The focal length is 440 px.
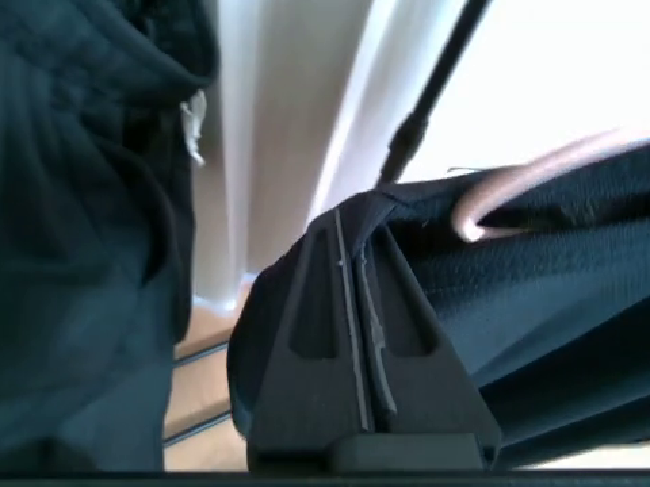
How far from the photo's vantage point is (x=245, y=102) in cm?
61.0

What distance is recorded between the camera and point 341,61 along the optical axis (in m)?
0.59

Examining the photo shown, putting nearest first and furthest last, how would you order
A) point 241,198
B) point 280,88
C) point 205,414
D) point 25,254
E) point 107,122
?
point 25,254 → point 107,122 → point 280,88 → point 241,198 → point 205,414

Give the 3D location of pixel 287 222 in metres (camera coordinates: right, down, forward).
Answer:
(-0.082, -0.046, 0.957)

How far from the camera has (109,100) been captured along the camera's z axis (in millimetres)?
214

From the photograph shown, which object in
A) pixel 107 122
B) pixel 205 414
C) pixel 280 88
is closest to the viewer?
pixel 107 122

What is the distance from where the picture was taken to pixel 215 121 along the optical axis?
1.843ft

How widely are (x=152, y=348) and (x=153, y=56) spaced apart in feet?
0.56

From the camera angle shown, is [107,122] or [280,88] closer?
[107,122]

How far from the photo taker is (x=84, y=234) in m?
0.20

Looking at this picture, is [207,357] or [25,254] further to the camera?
[207,357]

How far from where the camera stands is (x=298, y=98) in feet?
2.11

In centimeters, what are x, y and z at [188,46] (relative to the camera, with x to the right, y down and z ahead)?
(-8.8, -12.8, 28.1)

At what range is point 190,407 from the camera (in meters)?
1.07

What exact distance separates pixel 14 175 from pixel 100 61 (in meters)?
0.06

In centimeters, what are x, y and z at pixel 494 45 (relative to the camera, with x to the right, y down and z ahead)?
(27.7, -32.5, 72.2)

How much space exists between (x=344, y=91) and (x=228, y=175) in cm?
21.3

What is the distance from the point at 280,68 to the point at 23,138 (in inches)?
18.92

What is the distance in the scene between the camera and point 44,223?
0.580 feet

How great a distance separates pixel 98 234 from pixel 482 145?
96.8 centimetres

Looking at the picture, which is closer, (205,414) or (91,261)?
(91,261)

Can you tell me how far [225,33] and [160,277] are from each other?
0.33 metres

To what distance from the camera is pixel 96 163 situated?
8.03 inches
